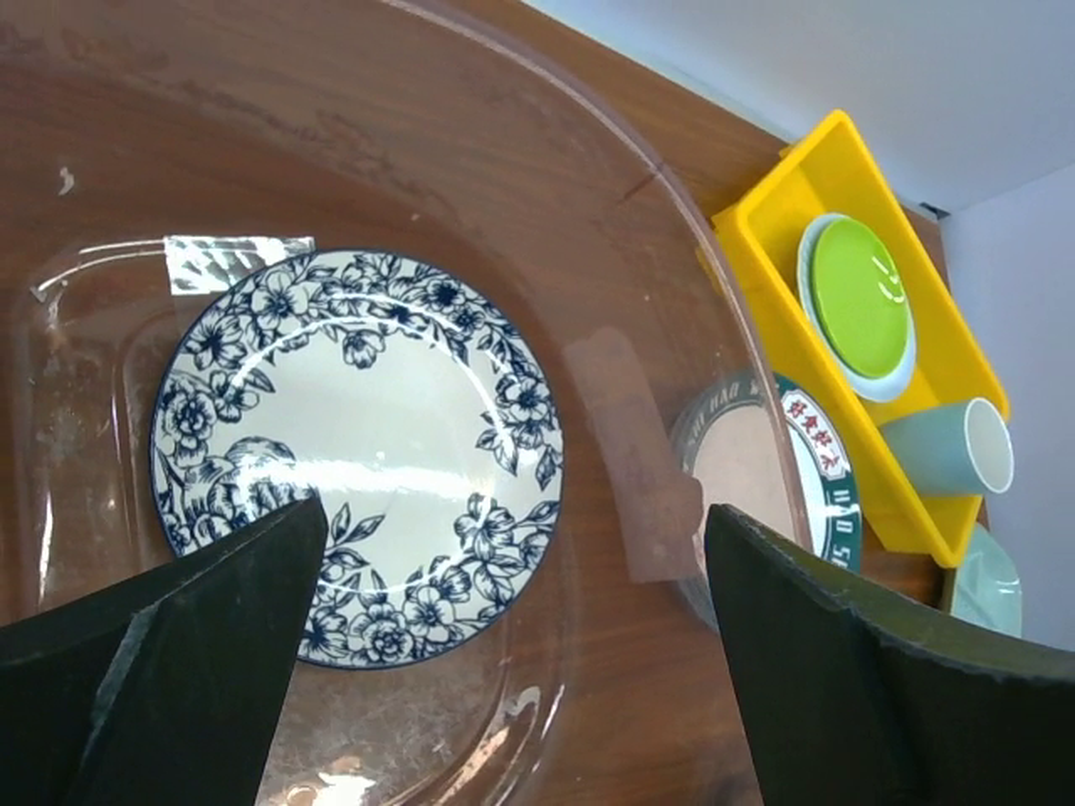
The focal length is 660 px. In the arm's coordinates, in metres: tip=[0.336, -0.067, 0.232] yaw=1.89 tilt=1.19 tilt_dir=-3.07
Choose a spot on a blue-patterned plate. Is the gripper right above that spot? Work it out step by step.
Blue-patterned plate: pixel (360, 378)
Going straight down, the gripper lands at: (294, 559)
Offset right in the picture: about 0.021 m
Offset up in the picture: about 0.094 m
Picture right, in the arm's axes = (cos(yaw), sin(yaw)) = (cos(1.89), sin(1.89)) = (-0.314, 0.949)
Picture up, in the arm's axes = (-sin(yaw), cos(yaw)) = (-0.949, -0.314)
Move = offset right * picture right + offset up * picture up = 0.021 * (-0.314, 0.949) + 0.094 * (-0.949, -0.314) = (-0.096, -0.010) m
New position = tip + move = (0.336, -0.067) + (-0.096, -0.010) = (0.240, -0.077) m
Distance to move = sqrt((-0.096)^2 + (-0.010)^2) = 0.097 m
Lined up (within 0.02 m)? 0.097 >= 0.02, so no
